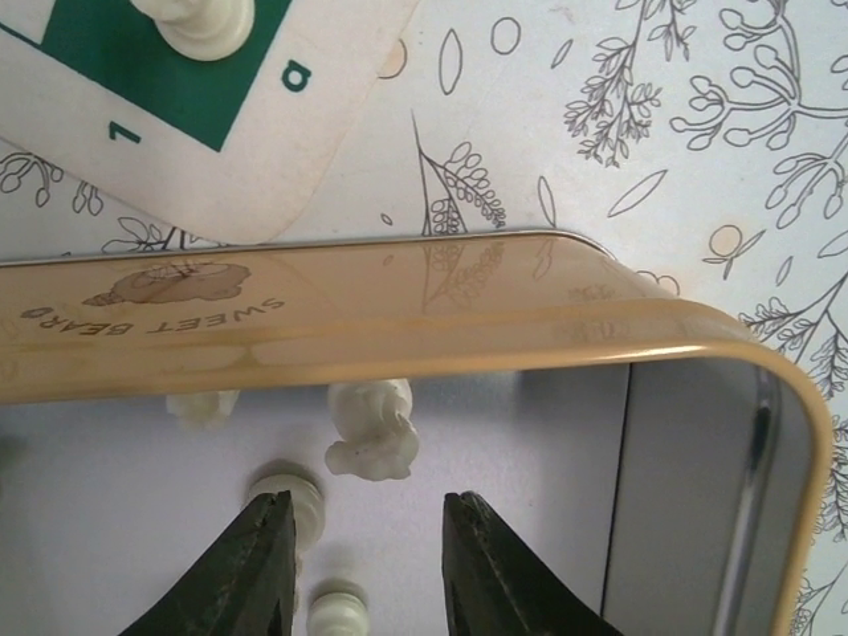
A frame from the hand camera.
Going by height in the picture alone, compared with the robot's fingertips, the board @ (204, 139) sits higher.
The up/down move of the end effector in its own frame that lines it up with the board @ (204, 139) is 56 mm up.
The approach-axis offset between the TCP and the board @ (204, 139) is 43 mm.
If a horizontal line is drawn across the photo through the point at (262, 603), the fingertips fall above it.
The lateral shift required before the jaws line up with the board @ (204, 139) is 32 mm to the left.
